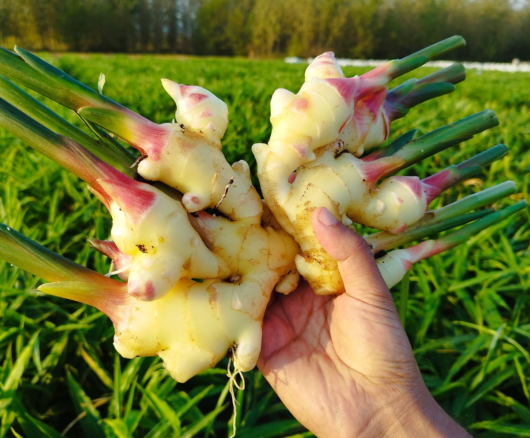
### how far between the ginger rhizome seen at x=341, y=164 and the fresh ginger root seen at x=196, y=247
(in centimeters) Reply in plain English.
9.8 centimetres or so.

### Tell me how far it is between point x=105, y=152 and point x=185, y=344. (in centimeters) Reply in plain English.
It comes to 11.3 centimetres.

### What depth would a depth sensor at the camera report for point x=251, y=214? (in centimeters) Reply in plain English.
Somewhere near 26.7 centimetres.

### Find the distance between the ginger rhizome seen at x=341, y=164 and the camera. (in centimeters) Reply in plain English.
Estimated at 27.3 centimetres.

### From this vantage point, how far off is the fresh ginger root seen at x=196, y=247? (in centimeters) Reply in plain English.
Depth: 24.5 centimetres.

### Give the 3D distance separating point x=324, y=225 and point x=251, y=214. (in centimeters) Reply in plain English.
Around 4.3 centimetres.

### Guess how far point x=185, y=344 is from the lens. (in centimeters) Reply in plain English.
Point x=185, y=344 sits about 24.7 centimetres away.

### Camera distance of point x=105, y=152? (in centimeters) Reply in plain English.
Close to 25.4 centimetres.

